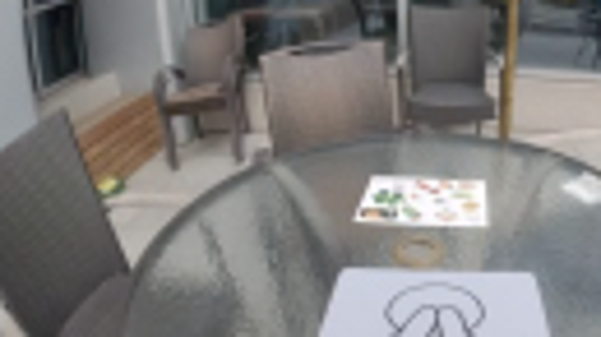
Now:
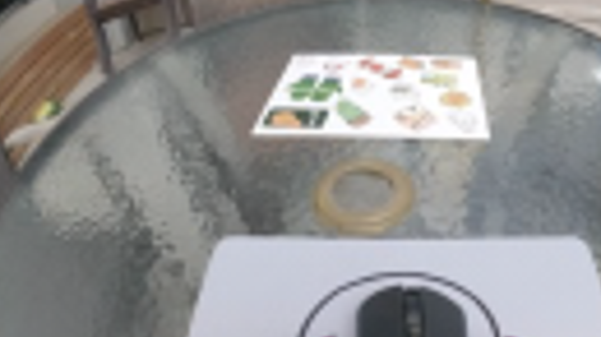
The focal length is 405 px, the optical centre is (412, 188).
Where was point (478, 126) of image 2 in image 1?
[481, 220]
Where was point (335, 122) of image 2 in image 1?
[402, 217]
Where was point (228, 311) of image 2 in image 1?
[350, 300]
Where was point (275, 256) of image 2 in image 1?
[374, 278]
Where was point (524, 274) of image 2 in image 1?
[499, 288]
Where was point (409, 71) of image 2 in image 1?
[444, 190]
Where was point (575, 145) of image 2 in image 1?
[539, 229]
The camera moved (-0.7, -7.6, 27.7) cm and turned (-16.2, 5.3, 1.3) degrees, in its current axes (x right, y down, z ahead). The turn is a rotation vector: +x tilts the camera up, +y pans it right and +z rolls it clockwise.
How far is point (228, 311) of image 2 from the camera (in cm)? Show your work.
Match in image 1: (350, 300)
Lens distortion: too large to triangulate
Estimated depth: about 22.9 cm
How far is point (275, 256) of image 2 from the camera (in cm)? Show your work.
Match in image 1: (374, 278)
Lens distortion: too large to triangulate
Estimated depth: about 26.1 cm
